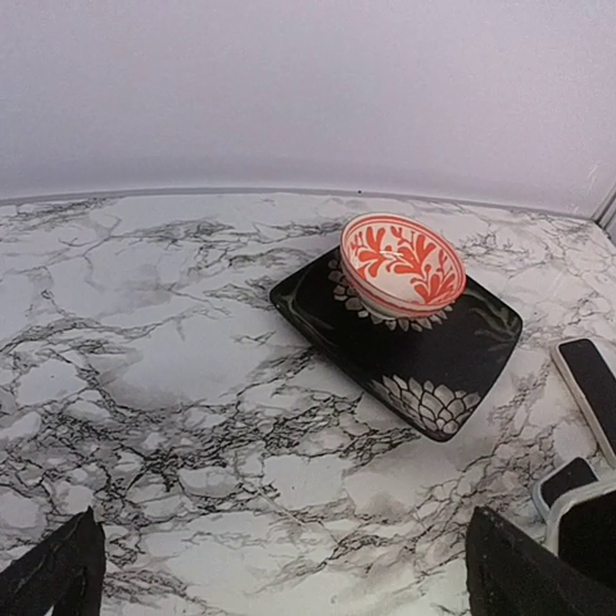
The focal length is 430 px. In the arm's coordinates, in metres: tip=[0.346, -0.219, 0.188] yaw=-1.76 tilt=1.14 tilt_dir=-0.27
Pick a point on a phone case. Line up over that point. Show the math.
Phone case: pixel (558, 359)
Spot straight below the gripper: (235, 592)
Error right in the picture ≈ 0.324 m
Error up in the picture ≈ 0.197 m
Picture right, in the arm's axes = (cos(yaw), sin(yaw)) = (cos(-1.76), sin(-1.76)) = (-0.188, -0.982)
Picture up, in the arm's axes = (-sin(yaw), cos(yaw)) = (0.982, -0.188)
Move = error right * picture right + error up * picture up = 0.324 * (-0.188, -0.982) + 0.197 * (0.982, -0.188) = (0.133, -0.355) m
Goal = tip + move = (0.346, -0.219) + (0.133, -0.355) = (0.479, -0.574) m
Length of the move = sqrt(0.133^2 + (-0.355)^2) = 0.379 m
Lined up to begin with (within 0.02 m)? 0.379 >= 0.02, so no
